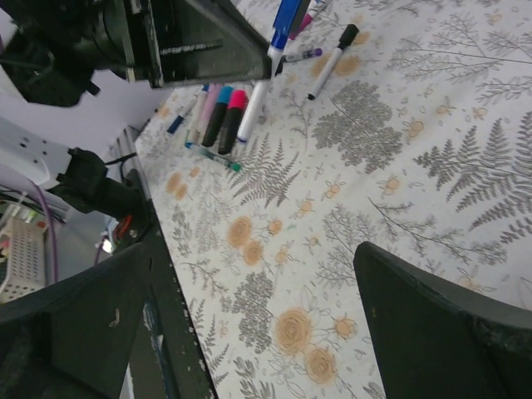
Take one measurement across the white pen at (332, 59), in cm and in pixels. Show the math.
True span ~ 10.5 cm
Endpoints: (309, 98), (355, 24)
Span in the image = sqrt((355 - 309)**2 + (98 - 24)**2) = 87 px
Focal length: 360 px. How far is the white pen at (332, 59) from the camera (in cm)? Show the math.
Distance from the camera = focal length * true span / span in the image = 360 * 10.5 / 87 = 43.4 cm
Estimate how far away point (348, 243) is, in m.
0.333
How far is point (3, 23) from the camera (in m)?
0.339
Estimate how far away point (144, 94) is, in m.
0.867
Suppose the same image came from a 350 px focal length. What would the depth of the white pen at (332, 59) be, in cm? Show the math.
Distance from the camera = focal length * true span / span in the image = 350 * 10.5 / 87 = 42.2 cm
